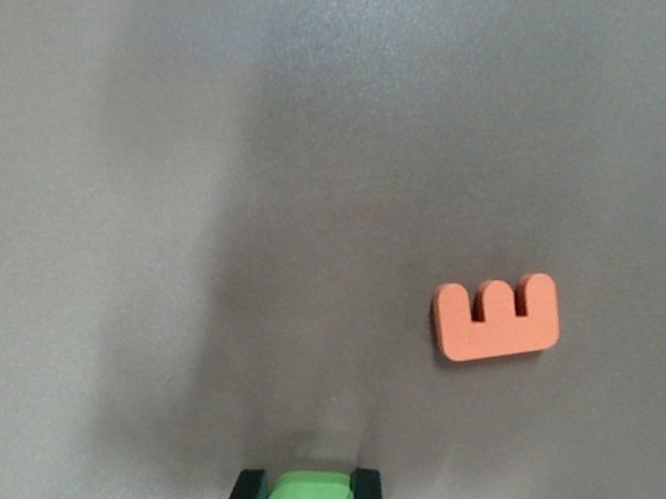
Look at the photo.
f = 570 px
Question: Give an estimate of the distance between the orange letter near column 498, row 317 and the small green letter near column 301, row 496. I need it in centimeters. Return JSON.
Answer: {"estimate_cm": 7.1}

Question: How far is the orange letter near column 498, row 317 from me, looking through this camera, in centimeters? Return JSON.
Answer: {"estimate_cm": 15.1}

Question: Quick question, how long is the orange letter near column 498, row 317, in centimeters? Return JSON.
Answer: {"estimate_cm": 3.3}

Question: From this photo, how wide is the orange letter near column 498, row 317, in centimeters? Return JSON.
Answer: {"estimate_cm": 2.0}

